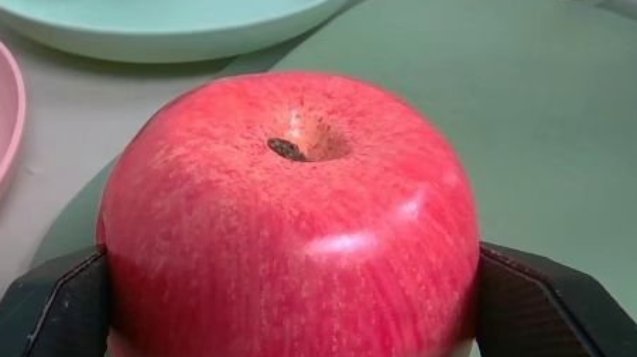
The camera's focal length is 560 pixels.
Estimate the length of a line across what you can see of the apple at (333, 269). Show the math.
Physical span ≈ 6.2 cm
Endpoints: (112, 294), (478, 254)
Span in pixels = √((478 - 112)² + (294 - 254)²) = 368 px
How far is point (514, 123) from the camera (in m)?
0.211
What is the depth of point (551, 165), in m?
0.194
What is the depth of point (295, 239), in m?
0.080
